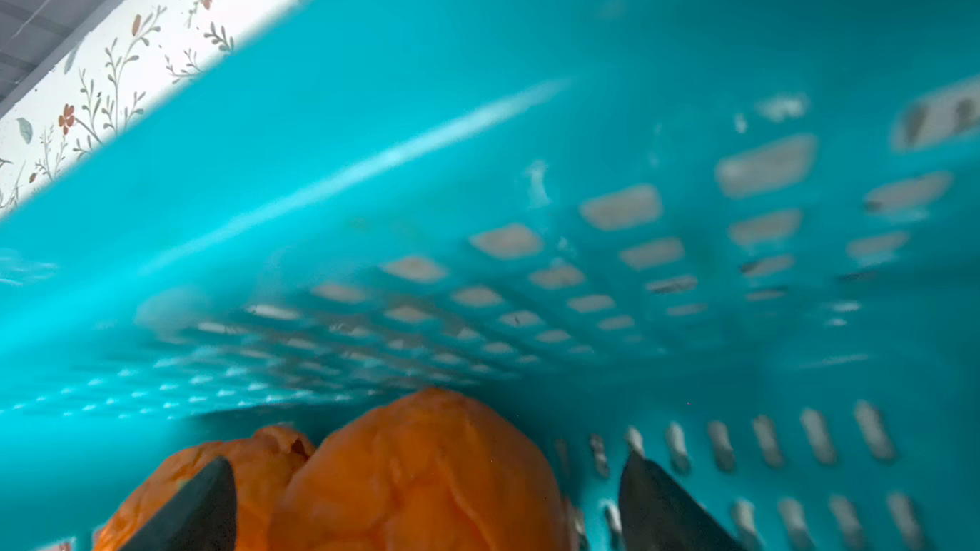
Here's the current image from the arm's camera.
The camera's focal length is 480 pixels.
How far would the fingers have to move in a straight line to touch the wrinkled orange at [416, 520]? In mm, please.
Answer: 12 millimetres
